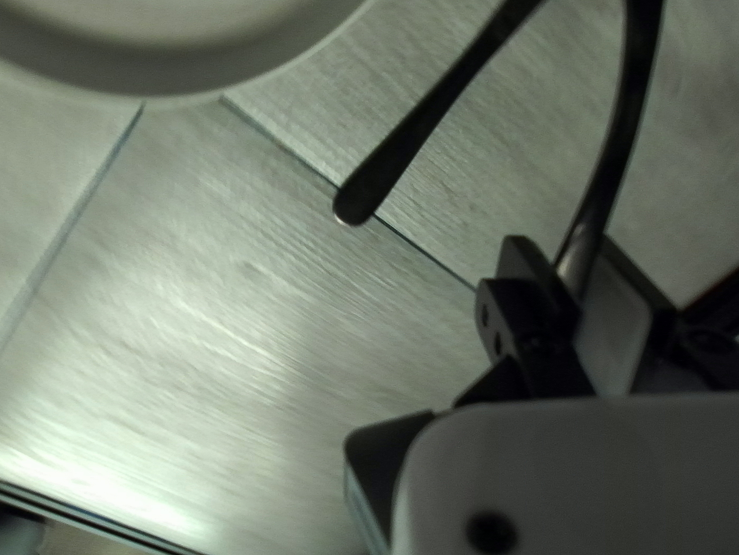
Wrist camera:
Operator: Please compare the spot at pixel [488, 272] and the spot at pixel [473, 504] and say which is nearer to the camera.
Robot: The spot at pixel [473, 504]
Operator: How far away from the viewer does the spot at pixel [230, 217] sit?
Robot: 27.8 cm
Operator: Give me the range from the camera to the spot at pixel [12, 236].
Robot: 27.0 cm
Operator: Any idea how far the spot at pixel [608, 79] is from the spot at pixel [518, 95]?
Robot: 4.2 cm
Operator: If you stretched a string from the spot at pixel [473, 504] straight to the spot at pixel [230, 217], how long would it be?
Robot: 23.1 cm
